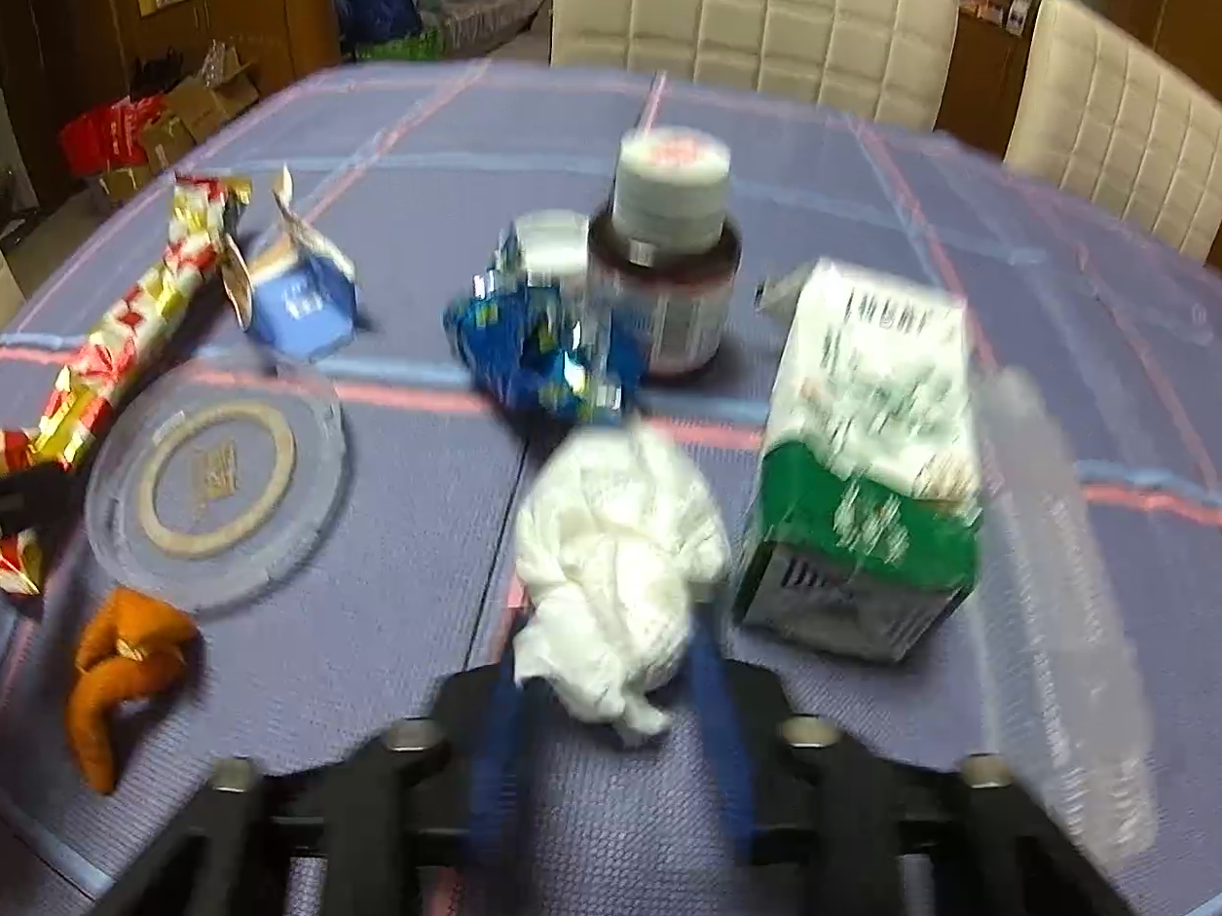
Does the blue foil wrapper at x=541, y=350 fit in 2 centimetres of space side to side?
Nope.
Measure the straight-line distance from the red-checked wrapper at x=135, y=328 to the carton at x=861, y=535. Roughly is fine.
24 centimetres.
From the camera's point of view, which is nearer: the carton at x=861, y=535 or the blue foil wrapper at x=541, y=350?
The carton.
